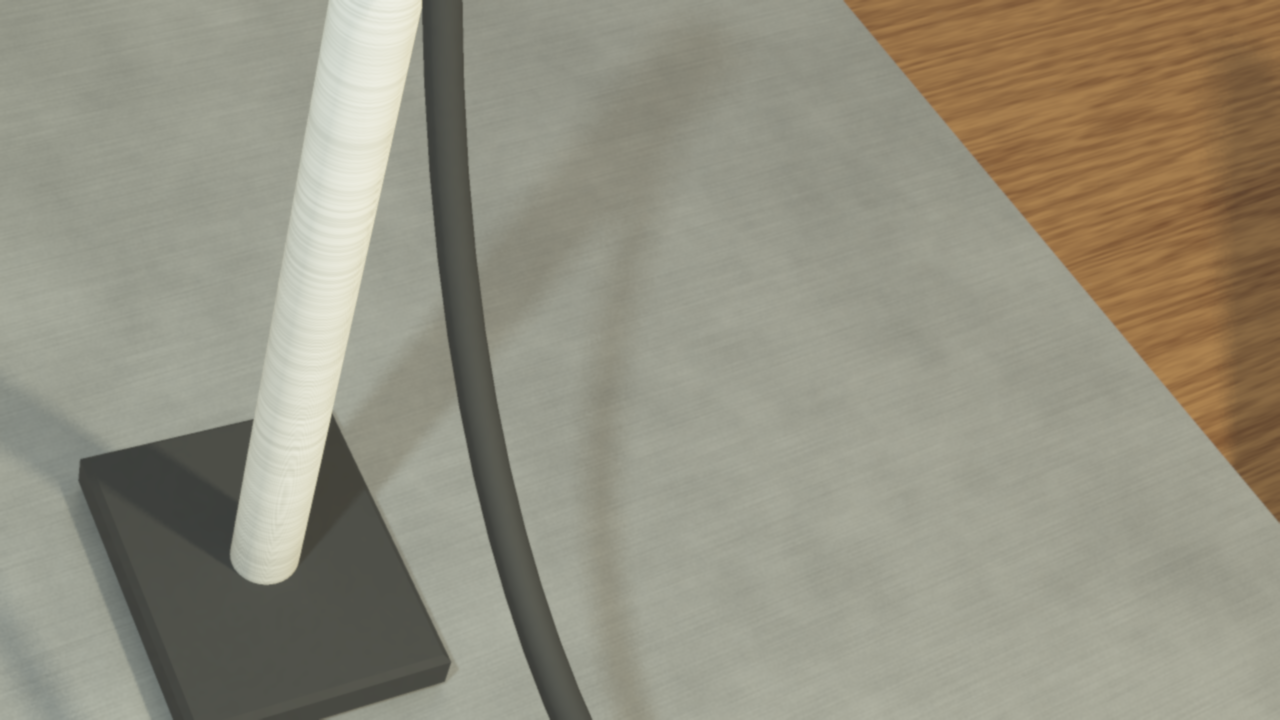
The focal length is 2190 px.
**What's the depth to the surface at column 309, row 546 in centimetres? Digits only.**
63.9

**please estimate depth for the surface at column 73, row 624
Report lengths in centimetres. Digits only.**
62.1

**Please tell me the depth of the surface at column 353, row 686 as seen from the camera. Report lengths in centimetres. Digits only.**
61.4

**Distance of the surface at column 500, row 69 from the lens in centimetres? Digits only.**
80.9

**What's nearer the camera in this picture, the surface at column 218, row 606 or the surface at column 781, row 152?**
surface at column 218, row 606

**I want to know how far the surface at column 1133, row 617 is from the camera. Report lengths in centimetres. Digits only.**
71.7

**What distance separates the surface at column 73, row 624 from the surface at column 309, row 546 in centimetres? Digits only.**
7.0

